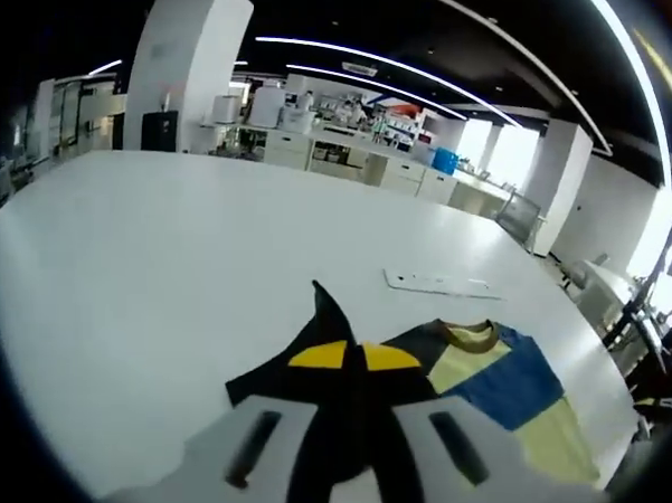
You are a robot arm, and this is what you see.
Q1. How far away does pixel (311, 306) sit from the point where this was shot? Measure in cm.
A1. 32 centimetres

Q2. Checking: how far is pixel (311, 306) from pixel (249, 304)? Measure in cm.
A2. 9 centimetres

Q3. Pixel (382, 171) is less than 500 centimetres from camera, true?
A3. Yep

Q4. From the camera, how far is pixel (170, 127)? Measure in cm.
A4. 164 centimetres

